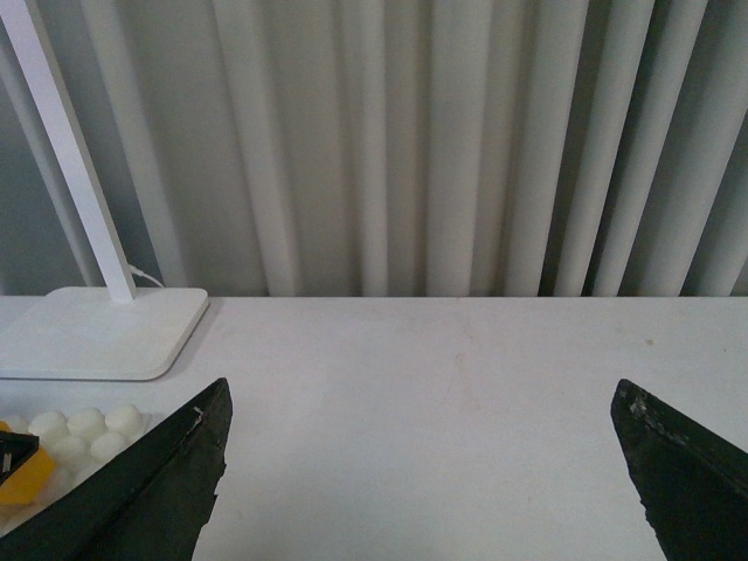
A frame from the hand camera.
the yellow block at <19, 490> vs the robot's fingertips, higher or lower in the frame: lower
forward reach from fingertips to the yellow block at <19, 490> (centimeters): 11.6
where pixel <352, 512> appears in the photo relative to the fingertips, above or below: below
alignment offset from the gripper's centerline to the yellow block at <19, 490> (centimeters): 23.9 to the left, 19.5 down
